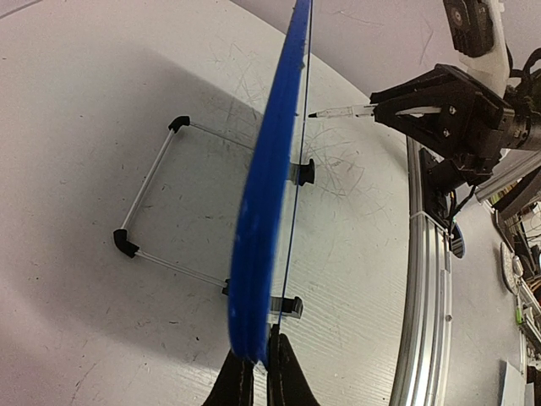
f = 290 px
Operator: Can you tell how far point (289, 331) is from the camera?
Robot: Approximately 25 cm
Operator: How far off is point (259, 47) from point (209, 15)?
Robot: Approximately 12 cm
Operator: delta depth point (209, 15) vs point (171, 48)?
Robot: Approximately 10 cm
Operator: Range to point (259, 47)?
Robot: Approximately 47 cm
